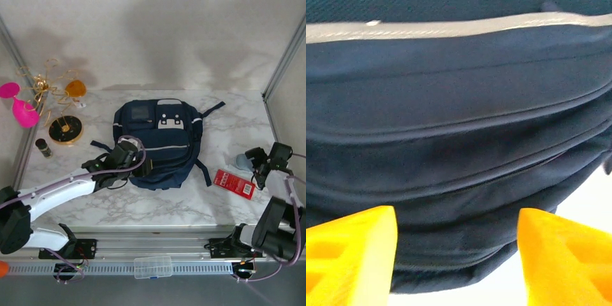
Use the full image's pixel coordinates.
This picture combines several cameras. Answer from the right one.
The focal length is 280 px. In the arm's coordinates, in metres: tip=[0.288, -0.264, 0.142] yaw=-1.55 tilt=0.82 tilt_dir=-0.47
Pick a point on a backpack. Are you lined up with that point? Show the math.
Backpack: pixel (428, 110)
Where the gripper would land if lowered vertically: (412, 210)
Gap right in the picture ≈ 0.000 m
Gap up in the picture ≈ 0.049 m
Picture right, in the arm's axes = (cos(yaw), sin(yaw)) = (cos(-1.55), sin(-1.55)) = (0.021, -1.000)
Picture up, in the arm's axes = (-sin(yaw), cos(yaw)) = (1.000, 0.021)
Move = gap right × picture right + gap up × picture up = 0.000 × (0.021, -1.000) + 0.049 × (1.000, 0.021) = (0.049, 0.001) m
New position = tip + move = (0.288, -0.264) + (0.049, 0.001) = (0.337, -0.263) m
Length of the move = √(0.049² + 0.001²) = 0.049 m
Lined up (within 0.02 m)? 0.049 ≥ 0.02, so no
